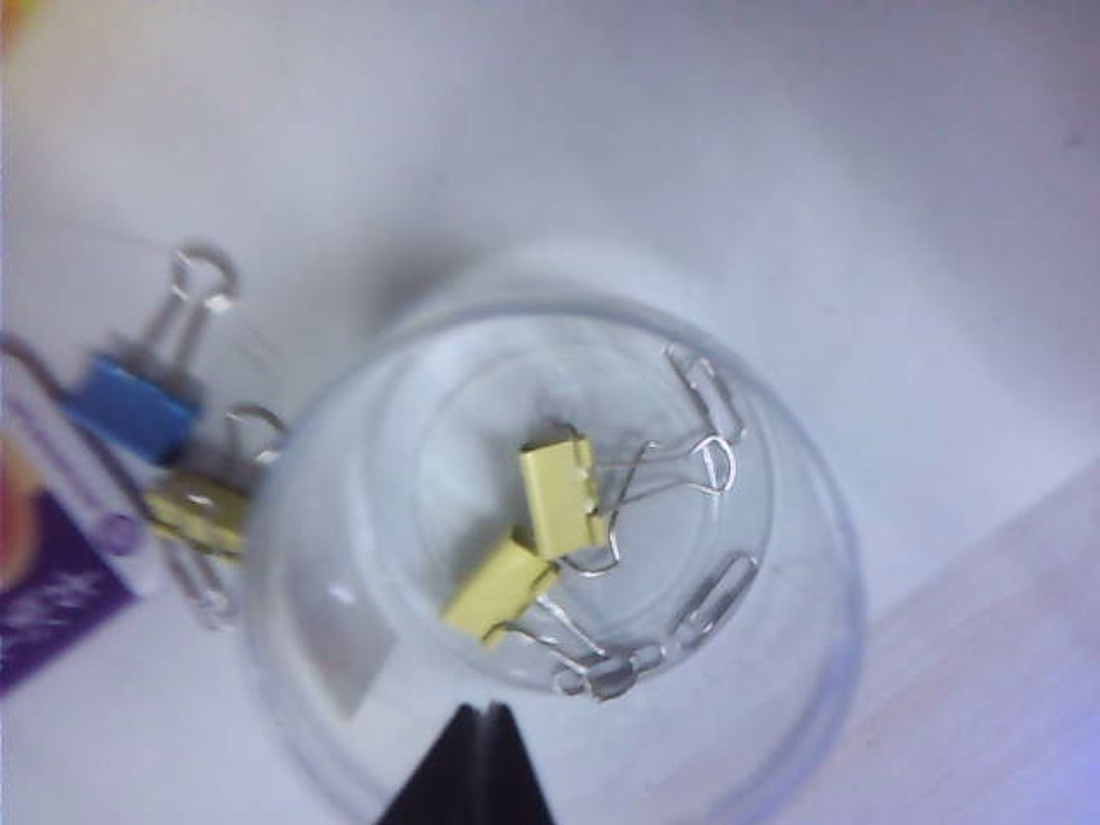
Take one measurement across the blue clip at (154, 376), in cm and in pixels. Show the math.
Actual size: about 4.8 cm
Opposite edges: (111, 440), (229, 267)
Apparent size = sqrt((229 - 111)^2 + (440 - 267)^2) = 209 px
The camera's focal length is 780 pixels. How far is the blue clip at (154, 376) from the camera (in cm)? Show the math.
Distance from the camera = focal length * actual size / apparent size = 780 * 4.8 / 209 = 17.9 cm
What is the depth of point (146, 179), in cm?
17.5
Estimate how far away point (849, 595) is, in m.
0.186
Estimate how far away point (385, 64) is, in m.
0.168
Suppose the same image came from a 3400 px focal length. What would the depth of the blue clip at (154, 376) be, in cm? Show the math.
Distance from the camera = focal length * actual size / apparent size = 3400 * 4.8 / 209 = 78.1 cm
